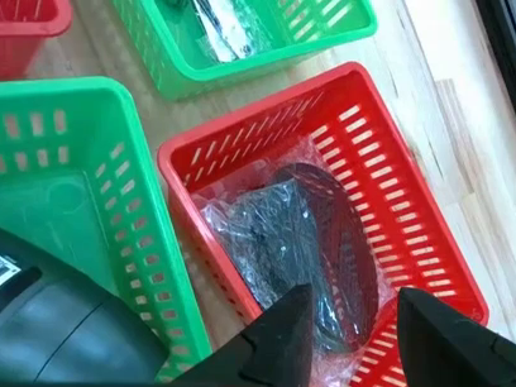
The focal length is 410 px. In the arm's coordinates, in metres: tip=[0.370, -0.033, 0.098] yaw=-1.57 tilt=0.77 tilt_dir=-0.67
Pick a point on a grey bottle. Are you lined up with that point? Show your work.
Grey bottle: at (0, 316)
Going straight down, the gripper lands at: (222, 309)
Gap right in the picture ~ -0.084 m
Gap up in the picture ~ -0.005 m
Picture right, in the arm's axes = (cos(yaw), sin(yaw)) = (cos(-1.57), sin(-1.57)) = (0.001, -1.000)
Picture up, in the arm's axes = (-sin(yaw), cos(yaw)) = (1.000, 0.001)
Move = gap right * picture right + gap up * picture up = -0.084 * (0.001, -1.000) + (-0.005) * (1.000, 0.001) = (-0.005, 0.084) m
Target = tip + move = (0.370, -0.033) + (-0.005, 0.084) = (0.365, 0.051) m
Length of the move = sqrt((-0.005)**2 + 0.084**2) = 0.084 m
Lined up (within 0.02 m)? 0.084 >= 0.02, so no
